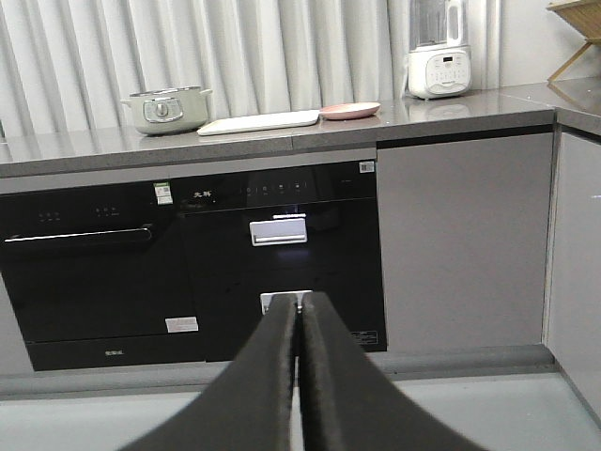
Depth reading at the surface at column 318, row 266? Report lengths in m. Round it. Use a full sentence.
The distance between the lens and the surface at column 318, row 266 is 1.4 m.

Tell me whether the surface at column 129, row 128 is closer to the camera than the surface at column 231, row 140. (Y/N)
N.

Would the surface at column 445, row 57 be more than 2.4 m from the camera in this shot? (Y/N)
N.

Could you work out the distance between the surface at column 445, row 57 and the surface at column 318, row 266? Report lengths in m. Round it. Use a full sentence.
A string stretched from the surface at column 445, row 57 to the surface at column 318, row 266 would measure 0.8 m.

